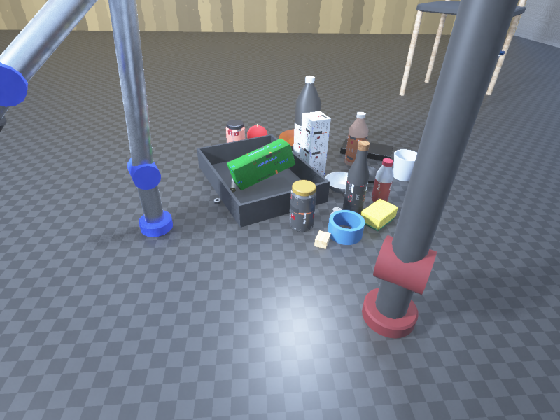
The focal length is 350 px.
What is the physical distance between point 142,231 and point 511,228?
3.463 feet

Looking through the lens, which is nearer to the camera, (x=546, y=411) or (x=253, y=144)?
(x=546, y=411)

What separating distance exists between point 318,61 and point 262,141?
1.652 m

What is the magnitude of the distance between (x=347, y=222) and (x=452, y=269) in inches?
11.60

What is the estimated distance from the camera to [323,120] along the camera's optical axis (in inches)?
44.15

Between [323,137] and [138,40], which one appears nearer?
[138,40]

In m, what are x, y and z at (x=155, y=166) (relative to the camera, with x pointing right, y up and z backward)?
(-0.308, 0.106, -0.855)

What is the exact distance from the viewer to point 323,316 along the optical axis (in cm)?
75.1

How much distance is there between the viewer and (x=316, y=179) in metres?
1.124

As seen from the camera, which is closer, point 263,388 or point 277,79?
point 263,388

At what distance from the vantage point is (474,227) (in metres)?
1.019

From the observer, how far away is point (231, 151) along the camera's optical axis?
130.1cm

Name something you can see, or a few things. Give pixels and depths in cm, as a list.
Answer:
- bottle (383, 181): 103.6 cm
- block (322, 239): 92.3 cm
- jar (302, 205): 92.5 cm
- cup (403, 165): 118.8 cm

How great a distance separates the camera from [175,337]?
0.701 metres

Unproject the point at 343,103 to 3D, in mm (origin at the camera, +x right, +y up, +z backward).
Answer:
(345, 578, -1894)

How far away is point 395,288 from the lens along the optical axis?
659mm

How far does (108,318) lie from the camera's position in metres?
0.735

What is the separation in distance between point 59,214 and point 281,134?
34.17 inches
